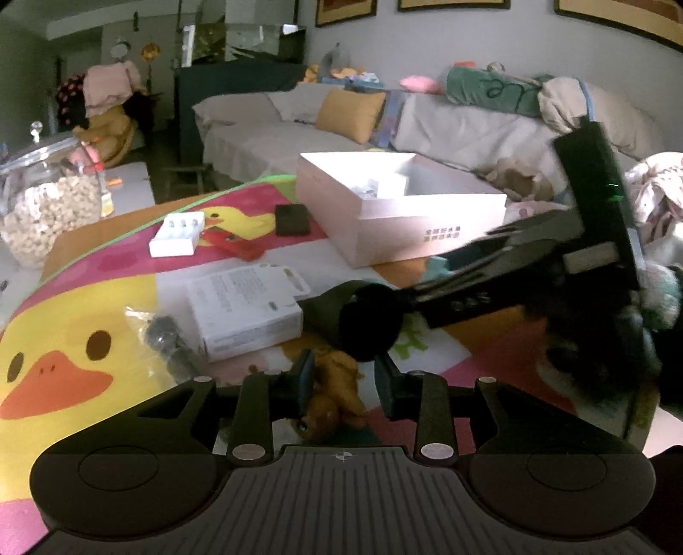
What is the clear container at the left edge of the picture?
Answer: It is a clear lidded jar filled with small, pale pieces.
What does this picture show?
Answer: It shows a gripper's view of a cluttered table with a cartoon duck cover in a living room, with a second black device reaching in from the right.
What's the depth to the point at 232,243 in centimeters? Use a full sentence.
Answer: Judging by eye, the point at 232,243 is 31.0 centimeters from the camera.
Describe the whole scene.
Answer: A black gripper reaches over a table with a colorful duck-patterned cover, where boxes, a small brown figure and other small items are spread out. Another black robotic device reaches in from the right. Behind the table is a living room with a light-colored sofa, cushions and framed pictures on the wall.
